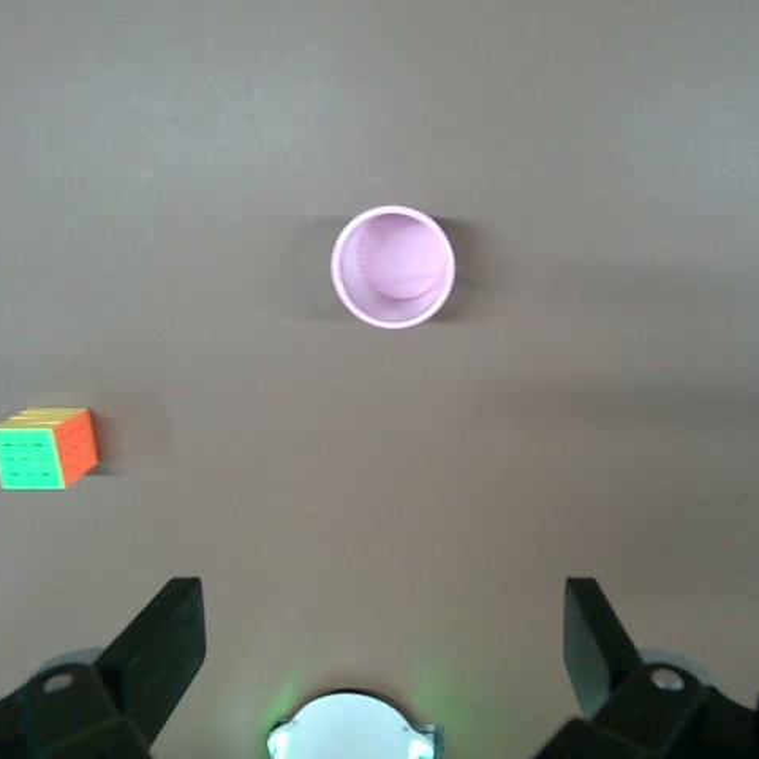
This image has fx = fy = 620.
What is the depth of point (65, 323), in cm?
57.3
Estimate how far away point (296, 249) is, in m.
0.546
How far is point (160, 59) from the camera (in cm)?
50.3
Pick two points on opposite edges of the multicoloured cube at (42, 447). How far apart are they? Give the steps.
Actual span: about 7.7 cm
Edge pixels: (42, 408), (42, 487)
Apparent span = 487 - 408 = 79 px
